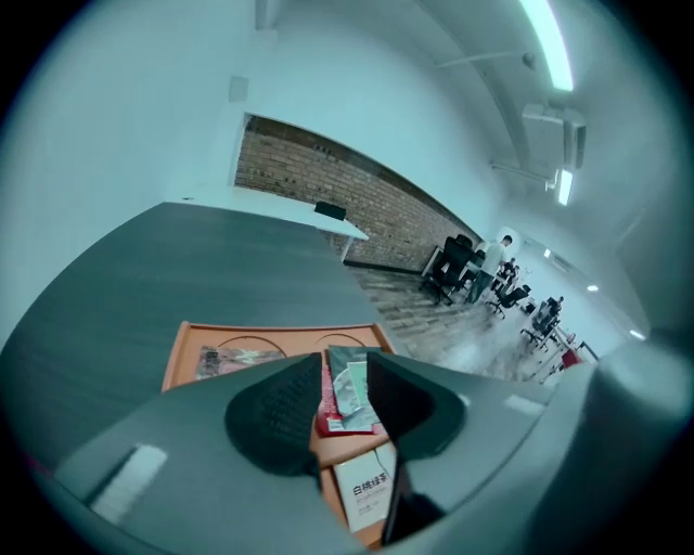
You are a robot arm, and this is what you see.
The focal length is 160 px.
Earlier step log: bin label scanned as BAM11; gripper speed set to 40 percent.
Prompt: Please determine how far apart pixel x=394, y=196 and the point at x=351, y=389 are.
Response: 2.275 m

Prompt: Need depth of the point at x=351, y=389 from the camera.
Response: 0.145 m

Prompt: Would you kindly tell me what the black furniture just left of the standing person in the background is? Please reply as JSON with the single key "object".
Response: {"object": "office chair"}

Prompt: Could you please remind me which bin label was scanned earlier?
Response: The bin label scanned earlier was BAM11.

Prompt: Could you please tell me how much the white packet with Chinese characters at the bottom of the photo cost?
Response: I'm sorry, but the photo doesn't show what that packet cost.

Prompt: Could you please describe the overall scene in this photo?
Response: A dark gripper reaches over an orange-brown tray of small packets on a dark tabletop. Behind it is a bright room with white walls, a section of brick wall and a wood-look floor. Several office chairs and a few people can be seen in the background on the right.

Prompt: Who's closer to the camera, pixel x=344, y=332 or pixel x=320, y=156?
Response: Pixel x=344, y=332

